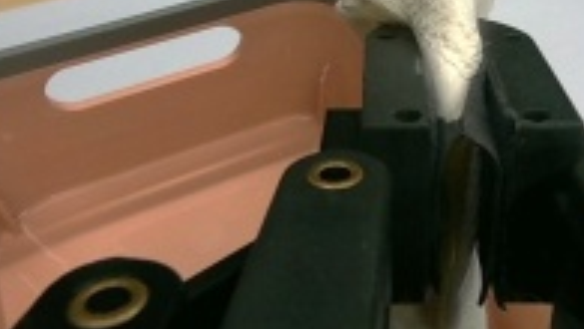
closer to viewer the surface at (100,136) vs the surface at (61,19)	The surface at (100,136)
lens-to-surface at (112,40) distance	11 in
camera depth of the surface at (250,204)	13 in
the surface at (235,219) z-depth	13 in
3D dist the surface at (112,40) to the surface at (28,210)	4 in
